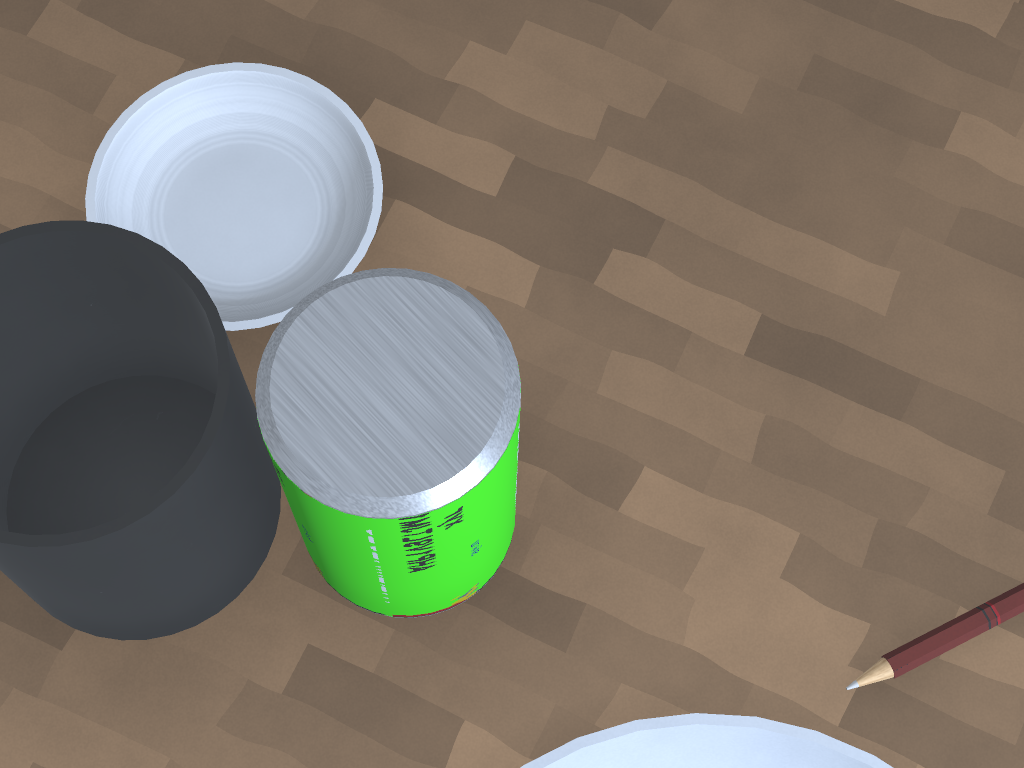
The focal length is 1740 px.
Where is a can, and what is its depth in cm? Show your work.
Position in the image: (395, 437)
Edge pixels: (264, 443), (518, 443)
Span in the image = 518 − 264 = 254 px
True span ≈ 6.3 cm
Distance from the camera = focal length × true span / span in the image = 1740 × 6.3 / 254 = 43.2 cm
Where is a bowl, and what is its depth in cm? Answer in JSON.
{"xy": [243, 184], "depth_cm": 57.8}
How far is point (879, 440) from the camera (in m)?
0.554
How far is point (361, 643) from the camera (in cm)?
53.1
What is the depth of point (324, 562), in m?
0.499
